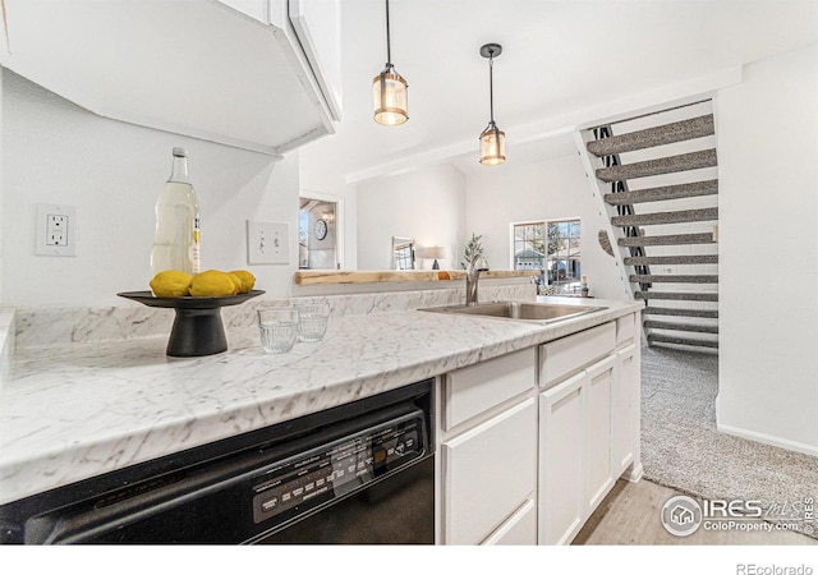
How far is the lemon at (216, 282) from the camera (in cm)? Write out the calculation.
Edges: (189, 285), (236, 283)
Physical size: about 8.8 cm
Apparent size = sqrt((236 - 189)^2 + (285 - 283)^2) = 47 px
Focal length: about 370 px
Distance from the camera = focal length * physical size / apparent size = 370 * 8.8 / 47 = 69.3 cm
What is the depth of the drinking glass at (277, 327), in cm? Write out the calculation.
Edges: (277, 306), (277, 353)
Physical size: about 9.6 cm
Apparent size = 353 - 306 = 47 px
Distance from the camera = focal length * physical size / apparent size = 370 * 9.6 / 47 = 75.6 cm
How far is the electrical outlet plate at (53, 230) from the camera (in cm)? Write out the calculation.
Edges: (55, 204), (55, 256)
Physical size: about 11.7 cm
Apparent size = 256 - 204 = 52 px
Distance from the camera = focal length * physical size / apparent size = 370 * 11.7 / 52 = 83.2 cm
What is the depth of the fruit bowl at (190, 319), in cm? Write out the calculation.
Edges: (117, 294), (264, 294)
Physical size: about 28.4 cm
Apparent size = 264 - 117 = 147 px
Distance from the camera = focal length * physical size / apparent size = 370 * 28.4 / 147 = 71.5 cm
